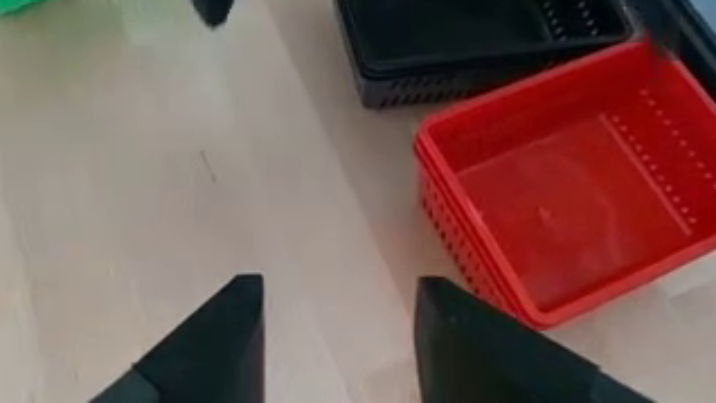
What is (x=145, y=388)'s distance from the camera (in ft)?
0.228

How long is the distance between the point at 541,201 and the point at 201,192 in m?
0.193

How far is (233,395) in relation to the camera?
78 millimetres

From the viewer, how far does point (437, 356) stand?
98 mm

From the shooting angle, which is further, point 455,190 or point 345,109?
point 345,109

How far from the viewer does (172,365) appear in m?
0.075

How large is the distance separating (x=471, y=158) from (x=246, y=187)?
5.06 inches

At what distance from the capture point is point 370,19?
47.8 centimetres

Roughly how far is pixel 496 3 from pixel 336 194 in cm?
18.1

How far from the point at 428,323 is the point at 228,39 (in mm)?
393

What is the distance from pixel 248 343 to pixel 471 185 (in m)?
0.352

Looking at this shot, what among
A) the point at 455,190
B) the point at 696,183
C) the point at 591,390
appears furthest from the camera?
the point at 696,183

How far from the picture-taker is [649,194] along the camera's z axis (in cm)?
44.5

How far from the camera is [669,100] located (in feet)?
1.408

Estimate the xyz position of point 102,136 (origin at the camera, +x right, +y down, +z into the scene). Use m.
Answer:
(-0.150, -0.039, 0.416)

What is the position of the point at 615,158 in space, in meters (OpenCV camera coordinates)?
(0.149, -0.025, 0.452)

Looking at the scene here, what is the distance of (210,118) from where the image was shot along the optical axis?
0.433 metres

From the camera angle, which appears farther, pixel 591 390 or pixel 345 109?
pixel 345 109

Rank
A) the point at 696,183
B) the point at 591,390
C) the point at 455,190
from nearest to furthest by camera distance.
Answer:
the point at 591,390 < the point at 455,190 < the point at 696,183

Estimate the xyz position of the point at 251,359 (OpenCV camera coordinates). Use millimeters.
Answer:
(-13, 19, 87)

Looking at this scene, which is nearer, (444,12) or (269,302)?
(269,302)

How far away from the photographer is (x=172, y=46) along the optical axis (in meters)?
0.454
